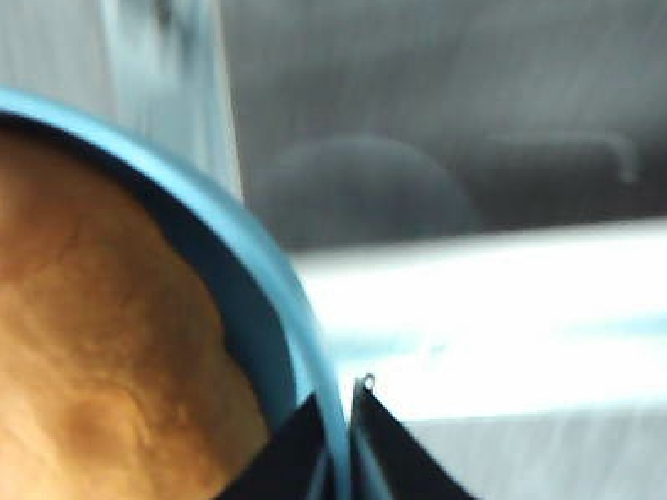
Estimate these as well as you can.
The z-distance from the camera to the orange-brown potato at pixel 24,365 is 11.5 cm.
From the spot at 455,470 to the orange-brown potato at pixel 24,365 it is 17.5 cm.
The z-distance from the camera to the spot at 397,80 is 23.9 cm.
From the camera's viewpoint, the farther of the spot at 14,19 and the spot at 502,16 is the spot at 14,19.
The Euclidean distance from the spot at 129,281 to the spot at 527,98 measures 14.8 cm.
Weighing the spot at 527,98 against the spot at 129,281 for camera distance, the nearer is the spot at 129,281.
